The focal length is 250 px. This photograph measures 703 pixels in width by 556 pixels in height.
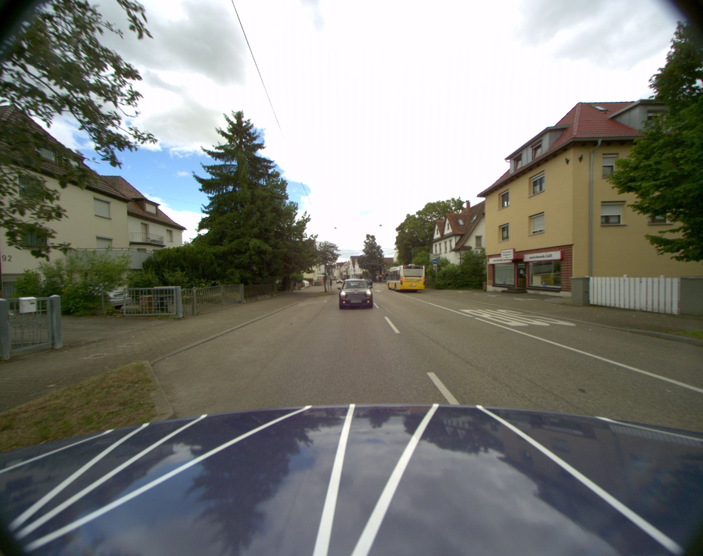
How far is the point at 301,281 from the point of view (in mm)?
41170

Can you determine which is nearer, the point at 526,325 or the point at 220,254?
the point at 526,325

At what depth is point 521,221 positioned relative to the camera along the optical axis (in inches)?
744

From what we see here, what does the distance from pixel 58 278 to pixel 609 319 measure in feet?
68.7

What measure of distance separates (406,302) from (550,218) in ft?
35.7

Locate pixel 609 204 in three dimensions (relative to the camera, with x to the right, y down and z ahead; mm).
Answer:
(15141, -4494, 14573)

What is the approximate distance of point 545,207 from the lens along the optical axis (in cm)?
1660

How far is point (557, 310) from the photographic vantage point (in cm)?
1070

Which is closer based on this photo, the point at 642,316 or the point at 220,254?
the point at 642,316

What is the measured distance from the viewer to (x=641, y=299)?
912 cm

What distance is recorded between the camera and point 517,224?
1941cm

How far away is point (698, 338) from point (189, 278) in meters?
22.4

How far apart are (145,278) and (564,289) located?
2633cm

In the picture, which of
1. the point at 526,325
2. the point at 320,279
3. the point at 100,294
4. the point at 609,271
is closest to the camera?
the point at 526,325

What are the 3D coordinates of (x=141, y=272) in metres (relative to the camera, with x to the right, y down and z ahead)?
(-14.37, -0.55, 16.80)

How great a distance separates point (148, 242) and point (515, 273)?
114 ft

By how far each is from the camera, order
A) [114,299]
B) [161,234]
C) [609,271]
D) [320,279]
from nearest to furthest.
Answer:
1. [114,299]
2. [609,271]
3. [161,234]
4. [320,279]

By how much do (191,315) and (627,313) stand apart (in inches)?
688

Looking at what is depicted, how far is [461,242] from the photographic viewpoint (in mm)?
30197

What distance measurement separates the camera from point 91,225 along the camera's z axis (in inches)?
663

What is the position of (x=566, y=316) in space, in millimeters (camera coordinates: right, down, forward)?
(8311, 1375, 9595)

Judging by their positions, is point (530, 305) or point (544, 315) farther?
point (530, 305)

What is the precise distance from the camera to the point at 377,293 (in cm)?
2634
